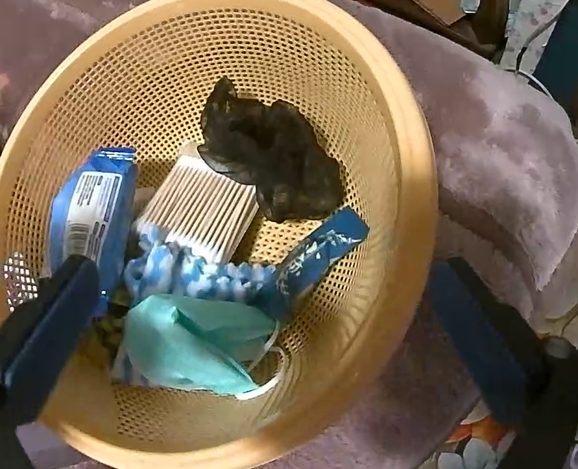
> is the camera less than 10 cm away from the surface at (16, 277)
no
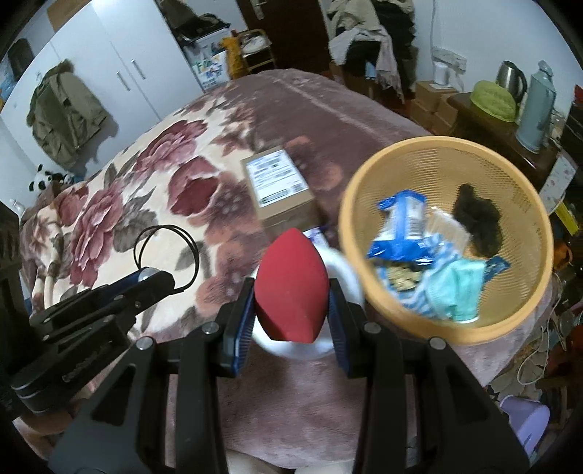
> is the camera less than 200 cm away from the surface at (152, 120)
yes
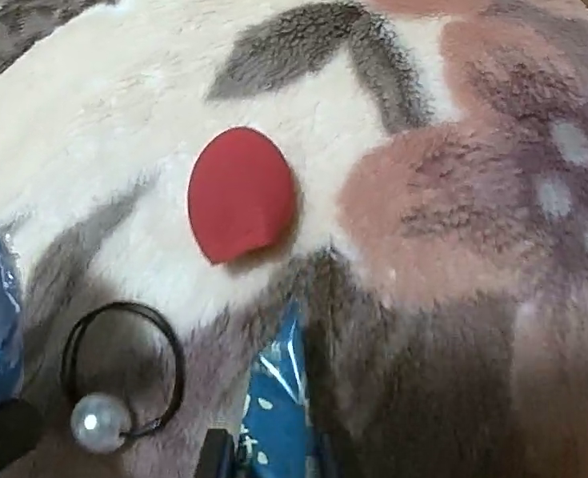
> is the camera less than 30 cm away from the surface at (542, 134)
yes
